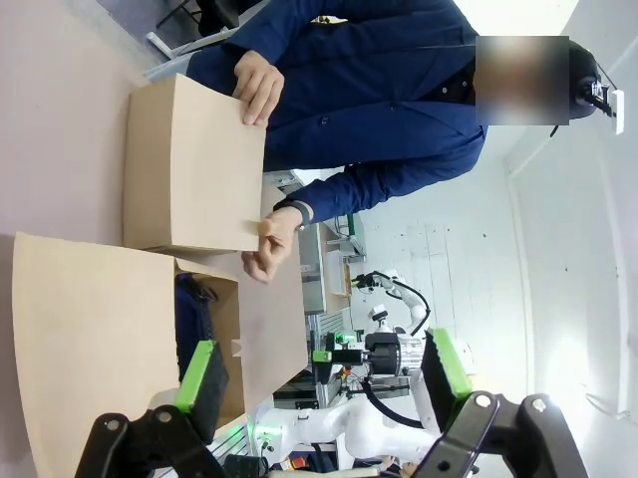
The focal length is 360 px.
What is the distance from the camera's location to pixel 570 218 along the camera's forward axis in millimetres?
2477

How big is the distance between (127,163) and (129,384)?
11.24 inches

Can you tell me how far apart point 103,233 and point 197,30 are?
1.88 metres

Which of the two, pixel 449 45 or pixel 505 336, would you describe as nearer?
pixel 449 45

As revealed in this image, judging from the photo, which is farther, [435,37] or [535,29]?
[535,29]

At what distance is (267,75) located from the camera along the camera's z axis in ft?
1.80

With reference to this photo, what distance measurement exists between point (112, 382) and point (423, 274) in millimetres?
3582

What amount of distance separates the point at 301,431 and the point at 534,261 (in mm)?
3109

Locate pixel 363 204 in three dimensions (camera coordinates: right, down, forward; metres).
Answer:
(0.102, -0.091, 0.822)

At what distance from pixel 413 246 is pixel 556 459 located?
3.74 m

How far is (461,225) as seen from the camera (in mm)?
3605

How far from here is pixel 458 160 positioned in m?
0.72

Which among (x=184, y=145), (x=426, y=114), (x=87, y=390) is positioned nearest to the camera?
(x=87, y=390)

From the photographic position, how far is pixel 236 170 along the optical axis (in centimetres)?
59.3

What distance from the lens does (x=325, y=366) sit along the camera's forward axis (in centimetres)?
69.7

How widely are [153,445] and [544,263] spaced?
3612 millimetres

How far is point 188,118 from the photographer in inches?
17.97

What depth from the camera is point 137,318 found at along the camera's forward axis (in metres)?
0.34

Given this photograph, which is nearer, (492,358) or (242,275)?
(242,275)

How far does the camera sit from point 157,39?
1.33 metres

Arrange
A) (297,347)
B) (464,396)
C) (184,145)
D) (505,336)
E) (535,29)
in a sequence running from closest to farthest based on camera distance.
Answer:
(464,396) → (184,145) → (297,347) → (535,29) → (505,336)

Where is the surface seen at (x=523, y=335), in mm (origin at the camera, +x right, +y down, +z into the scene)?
(2157, 956, 3304)

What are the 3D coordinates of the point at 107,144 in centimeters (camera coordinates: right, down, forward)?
(-27.4, -12.9, 40.1)
